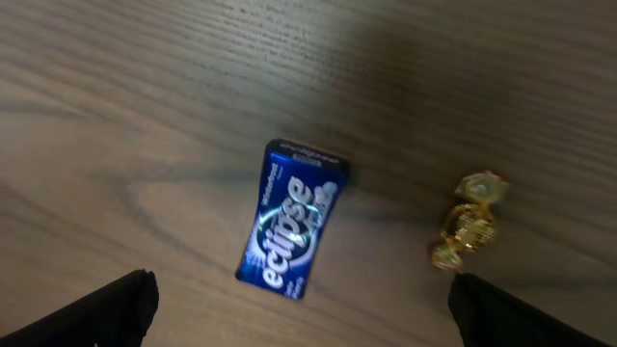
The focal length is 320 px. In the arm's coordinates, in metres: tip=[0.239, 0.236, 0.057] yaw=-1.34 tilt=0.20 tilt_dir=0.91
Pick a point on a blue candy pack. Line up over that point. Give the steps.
Blue candy pack: pixel (292, 229)
Spot straight below the gripper: (322, 209)
Error right in the picture ≈ -0.014 m
Error up in the picture ≈ -0.012 m
Picture right, in the arm's axes = (cos(yaw), sin(yaw)) = (cos(-1.34), sin(-1.34)) = (0.229, -0.973)
Picture up, in the arm's axes = (-sin(yaw), cos(yaw)) = (0.973, 0.229)
Move = error right × picture right + error up × picture up = -0.014 × (0.229, -0.973) + (-0.012) × (0.973, 0.229) = (-0.015, 0.011) m
New position = tip + move = (0.239, 0.236) + (-0.015, 0.011) = (0.224, 0.247) m
Distance to move = √((-0.015)² + 0.011²) = 0.019 m
Lined up before the move (within 0.02 m)? 0.019 < 0.02, so yes
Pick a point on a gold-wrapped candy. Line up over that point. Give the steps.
Gold-wrapped candy: pixel (467, 222)
Spot straight below the gripper: (322, 209)
Error right in the picture ≈ 0.067 m
Error up in the picture ≈ -0.007 m
Picture right, in the arm's axes = (cos(yaw), sin(yaw)) = (cos(-1.34), sin(-1.34)) = (0.229, -0.973)
Picture up, in the arm's axes = (-sin(yaw), cos(yaw)) = (0.973, 0.229)
Move = error right × picture right + error up × picture up = 0.067 × (0.229, -0.973) + (-0.007) × (0.973, 0.229) = (0.009, -0.067) m
New position = tip + move = (0.239, 0.236) + (0.009, -0.067) = (0.248, 0.169) m
Distance to move = √(0.009² + (-0.067)²) = 0.068 m
Lined up before the move (within 0.02 m)? 0.068 ≥ 0.02, so no
